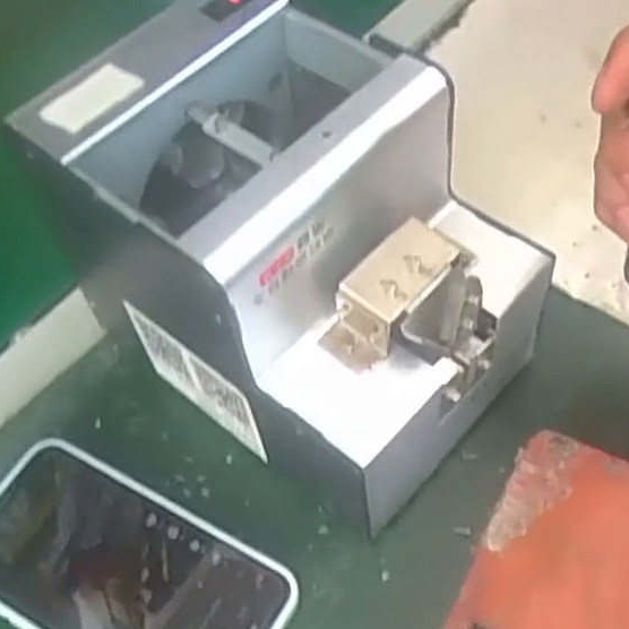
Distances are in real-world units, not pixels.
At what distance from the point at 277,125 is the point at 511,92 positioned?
0.649ft

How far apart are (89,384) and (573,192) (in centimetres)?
28.1

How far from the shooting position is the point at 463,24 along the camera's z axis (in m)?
0.557

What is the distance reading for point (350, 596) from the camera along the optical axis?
13.73 inches

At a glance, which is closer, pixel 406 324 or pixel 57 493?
pixel 406 324

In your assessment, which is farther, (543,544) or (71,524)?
(71,524)

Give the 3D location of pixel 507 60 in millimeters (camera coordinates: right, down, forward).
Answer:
(125, -164, 542)

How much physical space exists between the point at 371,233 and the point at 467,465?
118mm

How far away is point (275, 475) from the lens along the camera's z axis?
383 mm

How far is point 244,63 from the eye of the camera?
0.352 meters

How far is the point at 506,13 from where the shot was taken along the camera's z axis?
1.869ft

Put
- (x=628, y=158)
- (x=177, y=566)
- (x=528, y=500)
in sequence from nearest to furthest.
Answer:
(x=628, y=158) → (x=528, y=500) → (x=177, y=566)

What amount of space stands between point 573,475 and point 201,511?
0.533ft

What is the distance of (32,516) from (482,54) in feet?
1.265

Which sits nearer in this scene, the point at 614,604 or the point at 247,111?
the point at 614,604

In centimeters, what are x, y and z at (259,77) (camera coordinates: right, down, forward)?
(-2.3, -10.2, 36.5)

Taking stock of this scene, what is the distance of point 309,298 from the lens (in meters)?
0.335

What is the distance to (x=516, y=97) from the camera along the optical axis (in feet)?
1.682

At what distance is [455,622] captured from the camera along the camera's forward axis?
301 millimetres

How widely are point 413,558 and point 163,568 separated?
10.6 cm

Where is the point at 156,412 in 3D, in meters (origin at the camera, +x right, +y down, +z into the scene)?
(-0.077, 0.048, 0.410)

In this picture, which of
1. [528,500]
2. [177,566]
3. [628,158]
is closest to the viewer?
[628,158]

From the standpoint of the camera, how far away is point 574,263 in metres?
0.437
